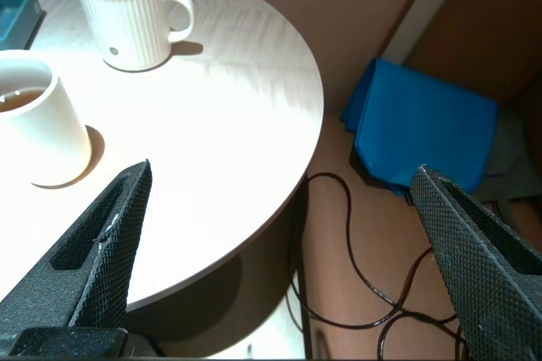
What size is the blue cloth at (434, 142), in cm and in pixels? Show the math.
Physical size ≈ 31.3 cm
Edge pixels: (344, 110), (485, 161)
Size in pixels = √((485 − 344)² + (161 − 110)²) = 150 px
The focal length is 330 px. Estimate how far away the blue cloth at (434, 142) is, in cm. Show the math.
Distance = focal length × physical size ÷ size in pixels = 330 × 31.3 ÷ 150 = 68.9 cm
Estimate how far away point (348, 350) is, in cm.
52.4
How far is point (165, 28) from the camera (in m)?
0.390
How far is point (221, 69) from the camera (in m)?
0.424
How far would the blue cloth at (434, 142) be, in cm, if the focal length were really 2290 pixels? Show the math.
Distance = focal length × physical size ÷ size in pixels = 2290 × 31.3 ÷ 150 = 477.8 cm
